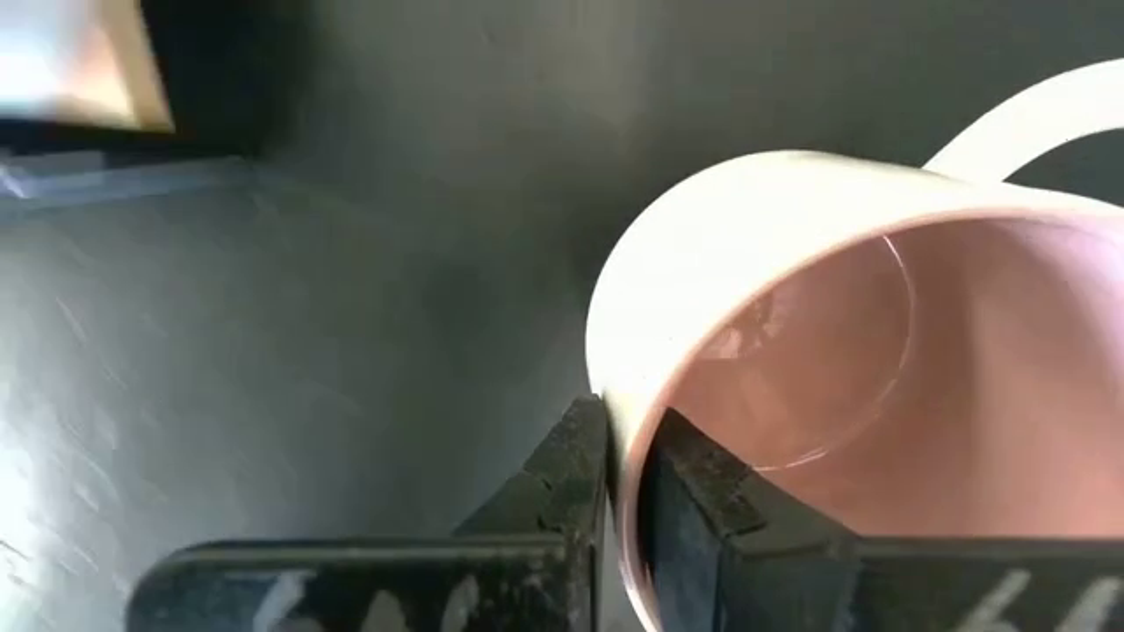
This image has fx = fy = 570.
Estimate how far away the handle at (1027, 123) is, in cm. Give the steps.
True size ≈ 2.0 cm
Opposite edges: (1015, 95), (1041, 154)
Apparent size = √((1041 − 1015)² + (154 − 95)²) = 64 px
Depth = focal length × true size / apparent size = 570 × 2.0 / 64 = 17.8 cm
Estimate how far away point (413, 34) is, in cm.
16.2
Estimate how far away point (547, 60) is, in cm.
16.4
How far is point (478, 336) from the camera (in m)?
0.185
